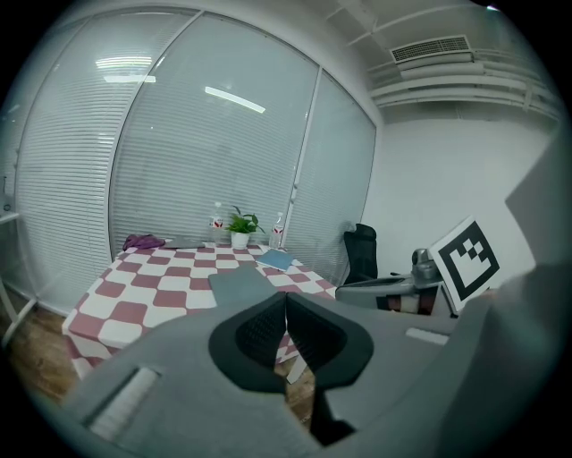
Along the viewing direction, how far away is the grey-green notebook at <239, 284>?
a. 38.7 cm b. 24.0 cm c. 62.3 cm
a.

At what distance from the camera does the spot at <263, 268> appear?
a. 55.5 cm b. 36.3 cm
a.

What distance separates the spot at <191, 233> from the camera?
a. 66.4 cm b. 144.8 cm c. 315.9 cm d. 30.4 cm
a.

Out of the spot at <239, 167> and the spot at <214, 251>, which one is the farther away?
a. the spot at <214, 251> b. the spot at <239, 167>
b.

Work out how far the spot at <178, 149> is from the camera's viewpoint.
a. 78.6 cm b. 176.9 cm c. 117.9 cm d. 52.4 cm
d.

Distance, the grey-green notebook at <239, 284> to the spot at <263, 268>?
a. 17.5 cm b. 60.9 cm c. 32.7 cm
a.

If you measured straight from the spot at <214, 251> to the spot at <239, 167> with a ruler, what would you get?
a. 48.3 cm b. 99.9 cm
a.

